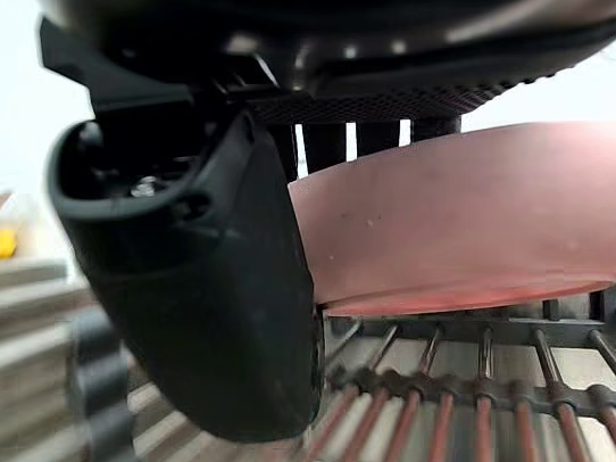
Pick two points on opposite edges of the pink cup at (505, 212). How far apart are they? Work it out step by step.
Physical size ≈ 5.2 cm
Endpoints: (494, 129), (517, 301)
Size in the image = √((517 − 494)² + (301 − 129)²) = 174 px
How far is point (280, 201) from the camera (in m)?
0.07
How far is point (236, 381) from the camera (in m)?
0.06
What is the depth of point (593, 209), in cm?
8.8
